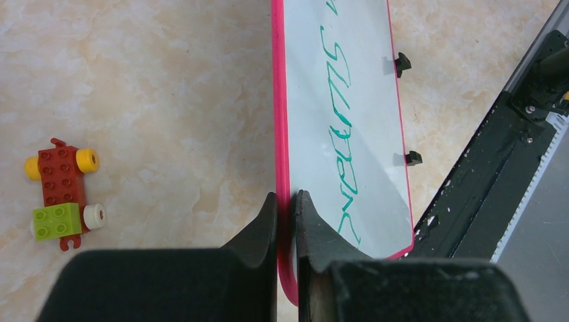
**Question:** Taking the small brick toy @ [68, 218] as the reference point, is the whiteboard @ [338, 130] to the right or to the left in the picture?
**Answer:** right

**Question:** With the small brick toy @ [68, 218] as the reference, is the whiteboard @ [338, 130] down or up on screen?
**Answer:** up

